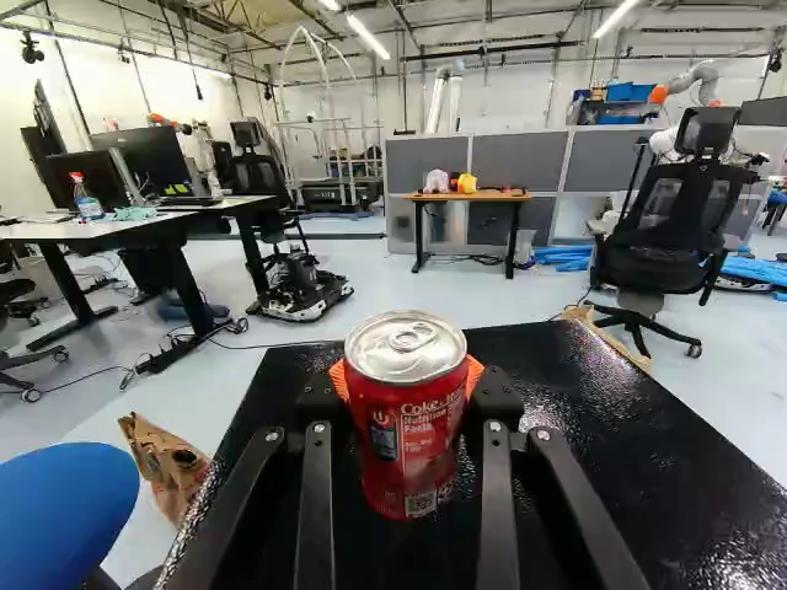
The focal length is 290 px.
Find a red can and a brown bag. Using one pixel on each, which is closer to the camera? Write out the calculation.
Red can: pixel (406, 424), depth ~ 13.0 cm
Brown bag: pixel (164, 461), depth ~ 83.7 cm
Comparison: 13.0 < 83.7
Closer: red can
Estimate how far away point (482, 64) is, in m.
5.817
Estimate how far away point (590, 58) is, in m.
5.560
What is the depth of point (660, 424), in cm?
28.0
